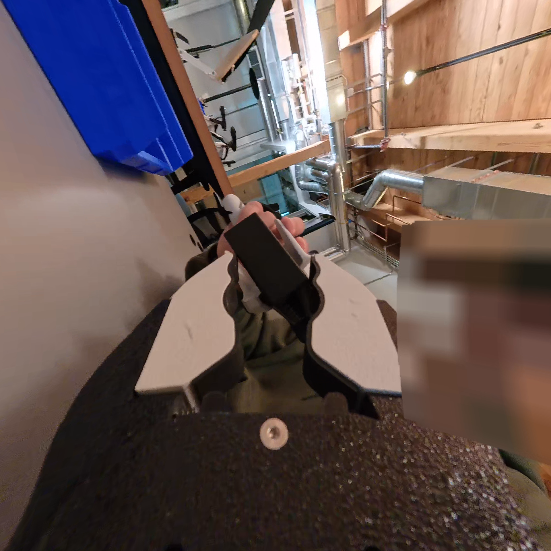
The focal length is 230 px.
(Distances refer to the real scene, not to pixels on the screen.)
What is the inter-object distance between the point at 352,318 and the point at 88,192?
30.9cm

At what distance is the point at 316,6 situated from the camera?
2698mm

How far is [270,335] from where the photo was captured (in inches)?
18.28

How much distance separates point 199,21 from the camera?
15.151 ft

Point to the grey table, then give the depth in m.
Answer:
(74, 238), 0.206 m

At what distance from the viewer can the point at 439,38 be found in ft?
7.782

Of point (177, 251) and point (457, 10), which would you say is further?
point (457, 10)

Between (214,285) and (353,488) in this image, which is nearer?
(353,488)

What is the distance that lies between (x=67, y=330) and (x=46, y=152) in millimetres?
175

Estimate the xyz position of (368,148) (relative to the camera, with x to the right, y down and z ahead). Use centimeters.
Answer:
(156.2, -213.8, 390.1)

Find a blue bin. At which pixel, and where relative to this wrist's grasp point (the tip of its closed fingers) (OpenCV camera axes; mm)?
[104,83], offset (-199, -213, 126)

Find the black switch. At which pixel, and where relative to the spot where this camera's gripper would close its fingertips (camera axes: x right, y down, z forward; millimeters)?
(262,253), offset (-7, -2, -7)

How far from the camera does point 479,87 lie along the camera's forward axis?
7.262 ft

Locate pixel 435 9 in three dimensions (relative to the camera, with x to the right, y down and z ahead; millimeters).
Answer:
(1594, -2657, 2308)

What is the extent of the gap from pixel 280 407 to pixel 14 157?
391 mm

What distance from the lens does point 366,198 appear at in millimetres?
3360

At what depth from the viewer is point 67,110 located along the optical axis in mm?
277

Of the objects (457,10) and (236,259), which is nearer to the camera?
(236,259)

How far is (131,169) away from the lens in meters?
0.411

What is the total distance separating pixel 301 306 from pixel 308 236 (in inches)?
173.26
